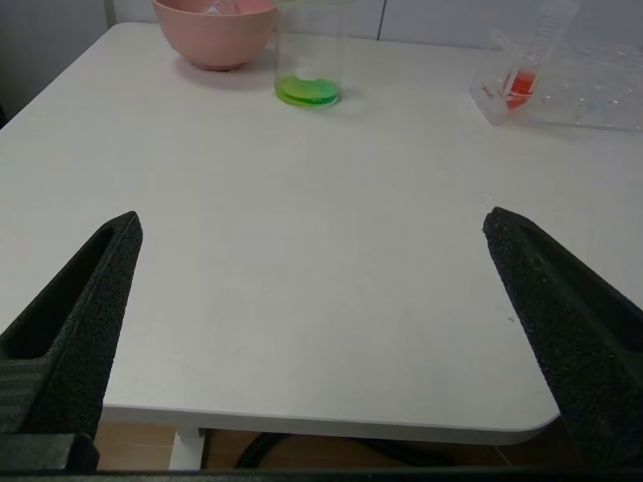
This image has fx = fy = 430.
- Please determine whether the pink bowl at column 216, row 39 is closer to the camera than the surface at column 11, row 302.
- No
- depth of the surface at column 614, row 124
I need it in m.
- The camera is 0.505 meters from the surface at column 614, row 124.
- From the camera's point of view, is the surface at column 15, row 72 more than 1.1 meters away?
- No
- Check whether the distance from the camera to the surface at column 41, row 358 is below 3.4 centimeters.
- No
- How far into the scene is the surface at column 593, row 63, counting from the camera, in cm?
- 62.7 centimeters, roughly.
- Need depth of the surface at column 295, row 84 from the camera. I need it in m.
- The surface at column 295, row 84 sits about 0.464 meters away.
